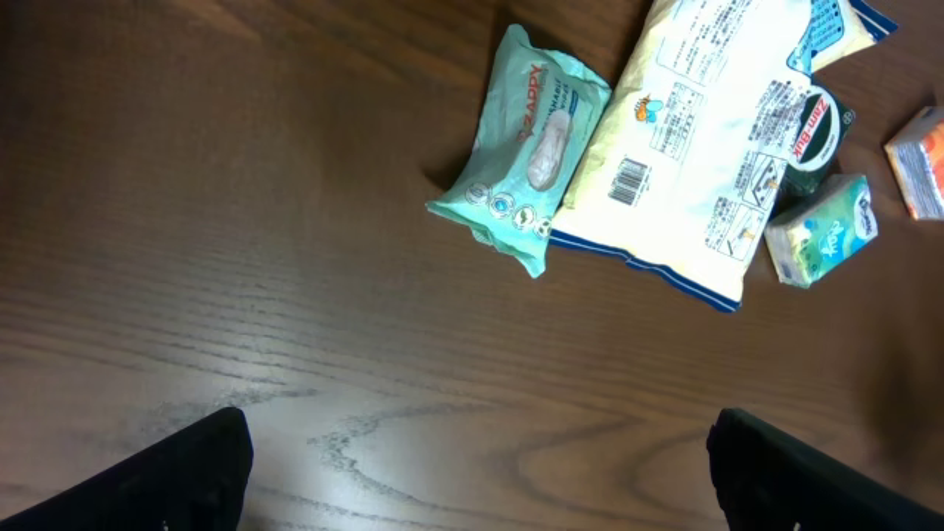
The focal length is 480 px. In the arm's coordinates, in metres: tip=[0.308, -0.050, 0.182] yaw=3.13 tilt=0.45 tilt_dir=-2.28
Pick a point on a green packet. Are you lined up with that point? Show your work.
Green packet: pixel (549, 95)
Where the gripper would land: (375, 287)
Gap right in the image ≈ 0.087 m
Gap up in the image ≈ 0.106 m
Image right, in the arm's axes = (cos(yaw), sin(yaw)) = (cos(3.13), sin(3.13)) = (-1.000, 0.012)
Image up, in the arm's axes = (-sin(yaw), cos(yaw)) = (-0.012, -1.000)
Move = gap right · image right + gap up · image up = 0.087 · (-1.000, 0.012) + 0.106 · (-0.012, -1.000) = (-0.088, -0.105) m
Target = tip + move = (0.308, -0.050) + (-0.088, -0.105) = (0.220, -0.155) m
Length of the move = √((-0.088)² + (-0.105)²) = 0.137 m
Lined up (within 0.02 m)? 0.137 ≥ 0.02, so no
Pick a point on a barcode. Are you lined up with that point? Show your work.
Barcode: pixel (630, 176)
Where the gripper would land: (375, 287)
Gap right in the image ≈ 0.137 m
Gap up in the image ≈ 0.066 m
Image right, in the arm's axes = (cos(yaw), sin(yaw)) = (cos(3.13), sin(3.13)) = (-1.000, 0.012)
Image up, in the arm's axes = (-sin(yaw), cos(yaw)) = (-0.012, -1.000)
Move = gap right · image right + gap up · image up = 0.137 · (-1.000, 0.012) + 0.066 · (-0.012, -1.000) = (-0.138, -0.064) m
Target = tip + move = (0.308, -0.050) + (-0.138, -0.064) = (0.170, -0.114) m
Length of the move = √((-0.138)² + (-0.064)²) = 0.152 m
Lined up (within 0.02 m)? 0.152 ≥ 0.02, so no
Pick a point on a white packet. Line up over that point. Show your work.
White packet: pixel (670, 196)
Where the gripper would land: (375, 287)
Gap right in the image ≈ 0.159 m
Gap up in the image ≈ 0.054 m
Image right, in the arm's axes = (cos(yaw), sin(yaw)) = (cos(3.13), sin(3.13)) = (-1.000, 0.012)
Image up, in the arm's axes = (-sin(yaw), cos(yaw)) = (-0.012, -1.000)
Move = gap right · image right + gap up · image up = 0.159 · (-1.000, 0.012) + 0.054 · (-0.012, -1.000) = (-0.160, -0.052) m
Target = tip + move = (0.308, -0.050) + (-0.160, -0.052) = (0.148, -0.102) m
Length of the move = √((-0.160)² + (-0.052)²) = 0.168 m
Lined up already (within 0.02 m)? 0.168 ≥ 0.02, so no
